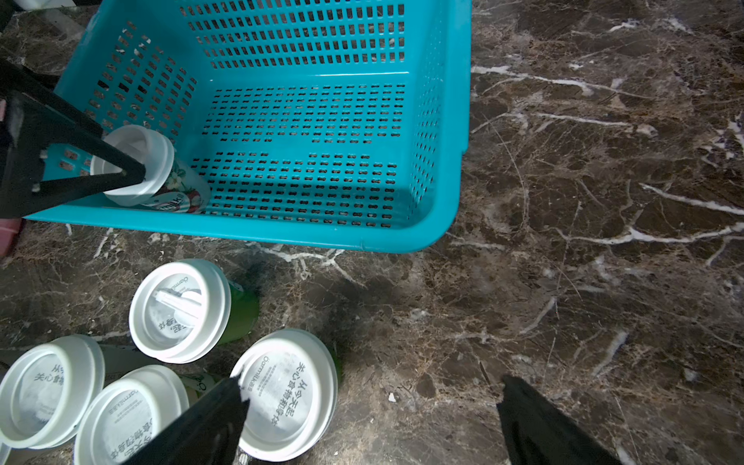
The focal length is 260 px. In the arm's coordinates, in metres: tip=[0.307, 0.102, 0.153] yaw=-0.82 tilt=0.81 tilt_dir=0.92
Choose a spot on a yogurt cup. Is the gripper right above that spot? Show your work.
Yogurt cup: pixel (192, 310)
Going straight down, the gripper lands at: (398, 358)
Gap right in the image ≈ -0.148 m
Gap up in the image ≈ 0.032 m
Image right, in the arm's axes = (cos(yaw), sin(yaw)) = (cos(-0.82), sin(-0.82)) = (0.682, -0.731)
Image up, in the arm's axes = (-sin(yaw), cos(yaw)) = (0.731, 0.682)
Move = gap right × image right + gap up × image up = -0.148 × (0.682, -0.731) + 0.032 × (0.731, 0.682) = (-0.078, 0.130) m
Target = tip + move = (0.307, 0.102) + (-0.078, 0.130) = (0.229, 0.232) m
Length of the move = √((-0.078)² + 0.130²) = 0.152 m
Lined up (within 0.02 m)? 0.152 ≥ 0.02, so no
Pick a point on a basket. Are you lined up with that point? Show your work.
Basket: pixel (308, 100)
Going straight down, the gripper lands at: (398, 358)
Gap right in the image ≈ -0.101 m
Gap up in the image ≈ 0.270 m
Image right, in the arm's axes = (cos(yaw), sin(yaw)) = (cos(-0.82), sin(-0.82)) = (0.682, -0.731)
Image up, in the arm's axes = (-sin(yaw), cos(yaw)) = (0.731, 0.682)
Move = gap right × image right + gap up × image up = -0.101 × (0.682, -0.731) + 0.270 × (0.731, 0.682) = (0.128, 0.258) m
Target = tip + move = (0.307, 0.102) + (0.128, 0.258) = (0.435, 0.360) m
Length of the move = √(0.128² + 0.258²) = 0.288 m
Lined up (within 0.02 m)? 0.288 ≥ 0.02, so no
